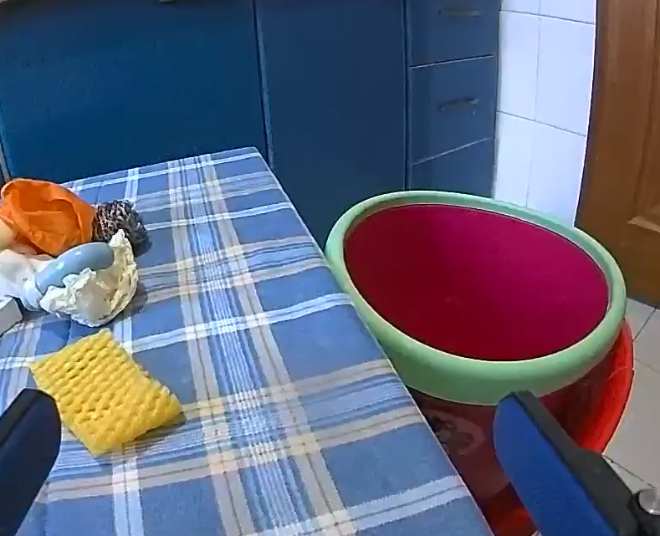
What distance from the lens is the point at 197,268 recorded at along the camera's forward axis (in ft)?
1.232

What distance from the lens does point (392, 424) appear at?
245 millimetres

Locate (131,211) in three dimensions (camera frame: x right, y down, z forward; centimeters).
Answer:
(-15.8, -4.4, 38.7)

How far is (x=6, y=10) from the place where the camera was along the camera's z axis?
1.795ft

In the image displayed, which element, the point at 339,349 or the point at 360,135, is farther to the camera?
the point at 360,135

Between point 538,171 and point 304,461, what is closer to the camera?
point 304,461

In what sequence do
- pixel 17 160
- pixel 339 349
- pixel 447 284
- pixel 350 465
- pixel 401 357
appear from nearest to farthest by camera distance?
pixel 350 465
pixel 339 349
pixel 401 357
pixel 447 284
pixel 17 160

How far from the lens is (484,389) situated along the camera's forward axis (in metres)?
0.308

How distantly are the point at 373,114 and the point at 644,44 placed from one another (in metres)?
0.641

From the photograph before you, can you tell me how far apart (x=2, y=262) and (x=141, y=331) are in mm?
113

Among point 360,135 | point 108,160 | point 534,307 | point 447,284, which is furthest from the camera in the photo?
point 360,135

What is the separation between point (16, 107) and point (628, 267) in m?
1.334

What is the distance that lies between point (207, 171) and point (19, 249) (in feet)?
0.845

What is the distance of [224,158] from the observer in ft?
1.902

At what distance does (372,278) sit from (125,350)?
27.1 cm

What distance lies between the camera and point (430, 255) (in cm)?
52.0

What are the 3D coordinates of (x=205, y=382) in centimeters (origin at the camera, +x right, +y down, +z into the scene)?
(-6.8, 6.4, 27.4)

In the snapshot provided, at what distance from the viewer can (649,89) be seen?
0.922 m

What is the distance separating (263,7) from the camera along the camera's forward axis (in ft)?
2.648

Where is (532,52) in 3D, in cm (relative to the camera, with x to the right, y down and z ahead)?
(55.7, -57.0, 122.2)

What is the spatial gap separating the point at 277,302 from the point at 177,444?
127 mm

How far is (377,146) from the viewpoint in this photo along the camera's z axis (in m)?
1.124

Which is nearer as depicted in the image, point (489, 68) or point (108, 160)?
point (108, 160)
